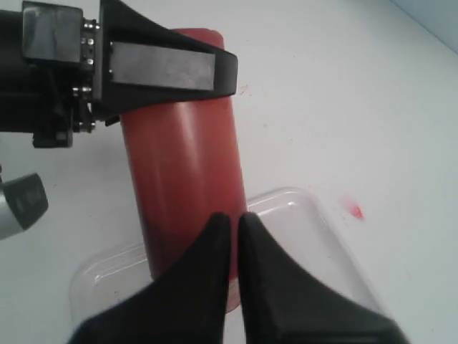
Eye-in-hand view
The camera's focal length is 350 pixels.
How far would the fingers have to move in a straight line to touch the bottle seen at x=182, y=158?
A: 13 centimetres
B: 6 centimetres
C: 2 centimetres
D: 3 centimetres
B
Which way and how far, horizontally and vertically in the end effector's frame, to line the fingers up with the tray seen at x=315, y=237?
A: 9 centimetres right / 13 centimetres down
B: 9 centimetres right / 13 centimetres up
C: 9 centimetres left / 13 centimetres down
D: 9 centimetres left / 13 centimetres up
A
